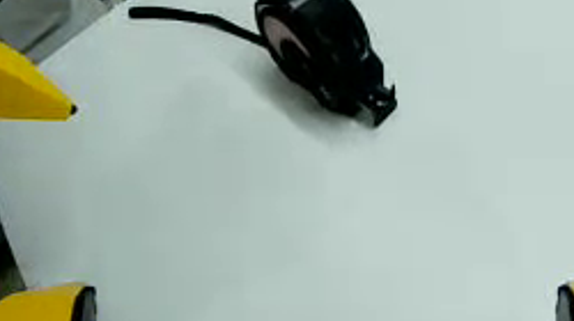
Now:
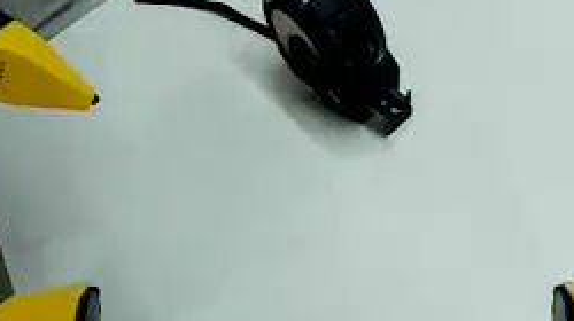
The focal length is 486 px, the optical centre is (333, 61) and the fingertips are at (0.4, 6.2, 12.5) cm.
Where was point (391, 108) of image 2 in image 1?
[377, 101]
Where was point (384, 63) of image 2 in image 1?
[369, 59]
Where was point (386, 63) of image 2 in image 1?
[371, 59]
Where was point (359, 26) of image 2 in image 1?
[345, 25]
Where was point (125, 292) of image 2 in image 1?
[123, 295]
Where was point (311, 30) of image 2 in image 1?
[301, 33]
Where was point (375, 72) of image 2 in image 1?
[361, 67]
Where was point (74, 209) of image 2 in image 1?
[70, 215]
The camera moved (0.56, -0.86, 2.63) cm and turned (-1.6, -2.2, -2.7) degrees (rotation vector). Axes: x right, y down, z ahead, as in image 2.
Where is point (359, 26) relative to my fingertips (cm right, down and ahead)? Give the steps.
Match in image 1: (345, 25)
Lens distortion: too large to triangulate
Depth by eye ≈ 27.5 cm
Right of the camera = (x - centre x) · depth / focal length = (359 - 333) · 27.5 / 486 = 1.5 cm
Down from the camera = (y - centre y) · depth / focal length = (26 - 61) · 27.5 / 486 = -2.0 cm
From the fingertips = (right, down, depth) - fingertips = (1.5, -2.0, 27.5) - (0.4, 6.2, 12.5) = (1.1, -8.2, 15.0) cm
Would the fingertips close on that exact spot? no
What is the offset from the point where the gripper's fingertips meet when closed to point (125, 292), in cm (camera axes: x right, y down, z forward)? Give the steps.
Match in image 1: (123, 295)
Lens distortion: too large to triangulate
Depth by eye ≈ 24.9 cm
Right of the camera ≈ -12.5 cm
Down from the camera ≈ 13.8 cm
From the fingertips = (right, down, depth) - fingertips = (-12.5, 13.8, 24.9) - (0.4, 6.2, 12.5) = (-12.9, 7.6, 12.4) cm
Would the fingertips close on that exact spot? no
